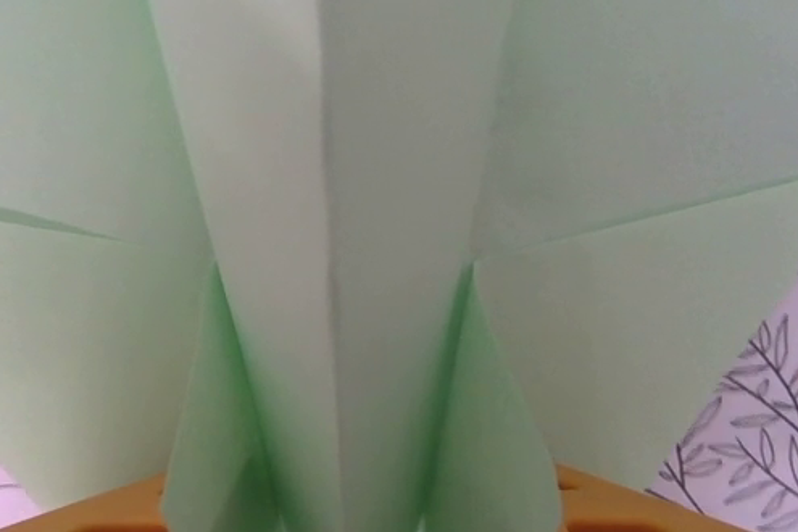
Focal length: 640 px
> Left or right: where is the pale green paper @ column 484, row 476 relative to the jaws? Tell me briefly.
Easy: right.
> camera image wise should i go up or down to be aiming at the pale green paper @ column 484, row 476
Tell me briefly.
Up, in the camera frame.
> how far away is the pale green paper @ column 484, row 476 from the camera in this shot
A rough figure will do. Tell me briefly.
About 8 cm.
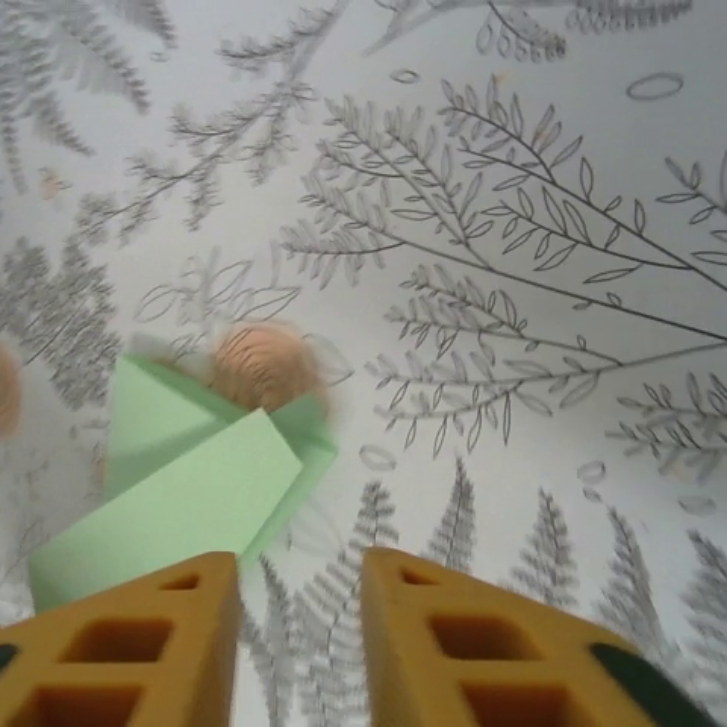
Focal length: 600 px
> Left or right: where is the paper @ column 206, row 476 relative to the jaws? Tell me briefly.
Easy: left.
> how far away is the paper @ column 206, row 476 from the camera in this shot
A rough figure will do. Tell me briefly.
About 15 cm.
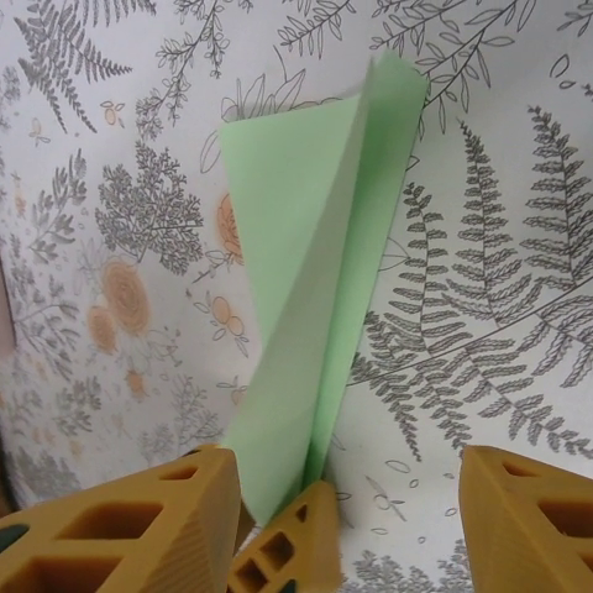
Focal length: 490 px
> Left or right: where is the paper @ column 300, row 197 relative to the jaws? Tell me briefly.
Easy: left.
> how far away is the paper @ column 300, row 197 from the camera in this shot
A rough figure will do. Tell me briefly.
About 17 cm.
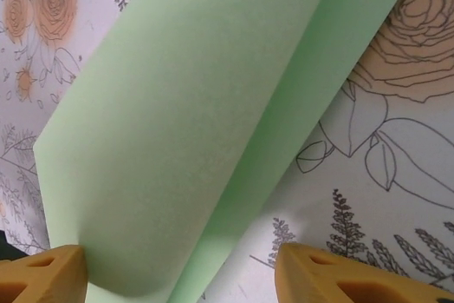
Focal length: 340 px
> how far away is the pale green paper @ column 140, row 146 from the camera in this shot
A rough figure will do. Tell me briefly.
About 8 cm.
